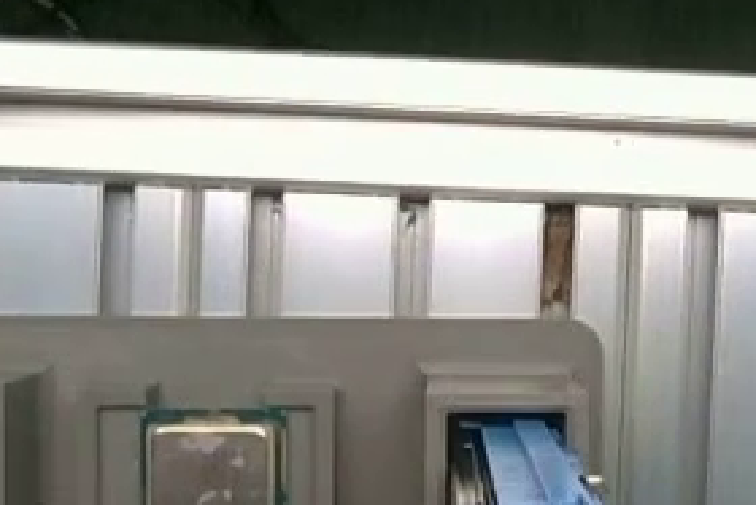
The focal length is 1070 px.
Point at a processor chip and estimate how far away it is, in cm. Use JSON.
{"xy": [211, 463], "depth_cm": 26.8}
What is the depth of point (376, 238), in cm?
29.0
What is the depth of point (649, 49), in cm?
111.4
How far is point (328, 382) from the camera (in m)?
0.278
